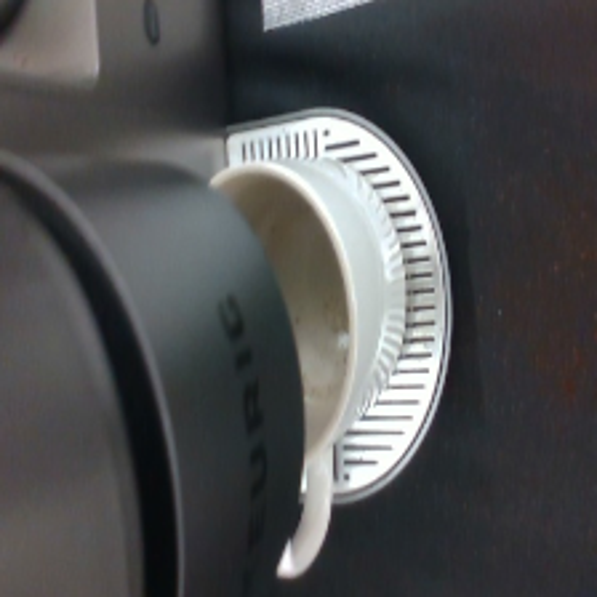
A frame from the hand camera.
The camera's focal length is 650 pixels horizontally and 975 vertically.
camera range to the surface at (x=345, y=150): 365 mm.
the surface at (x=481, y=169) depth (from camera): 361 mm.
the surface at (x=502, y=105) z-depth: 355 mm.
